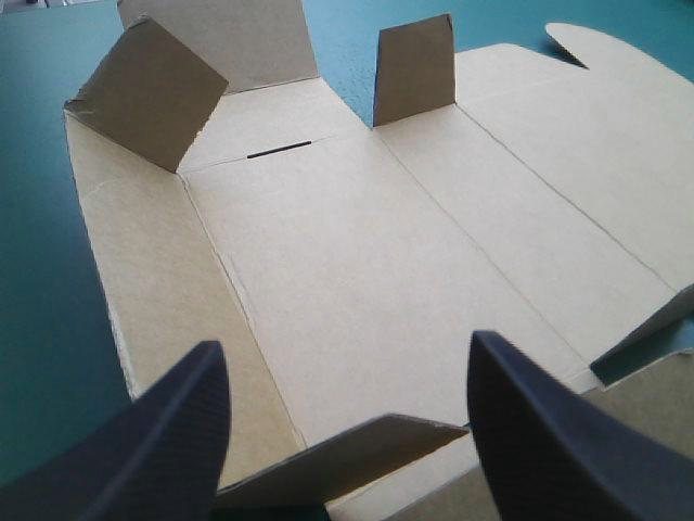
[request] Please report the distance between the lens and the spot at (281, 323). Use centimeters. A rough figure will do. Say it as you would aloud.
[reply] Thirty-five centimetres.
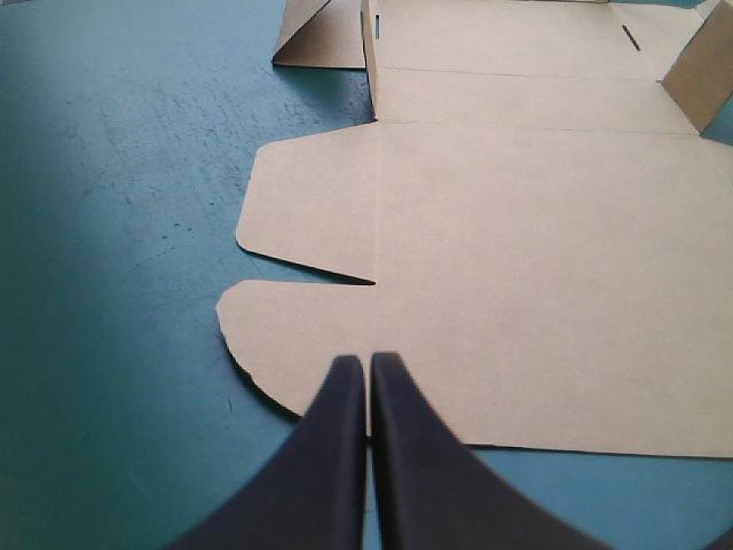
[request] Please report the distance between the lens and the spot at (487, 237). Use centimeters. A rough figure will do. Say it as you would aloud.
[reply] Forty centimetres.
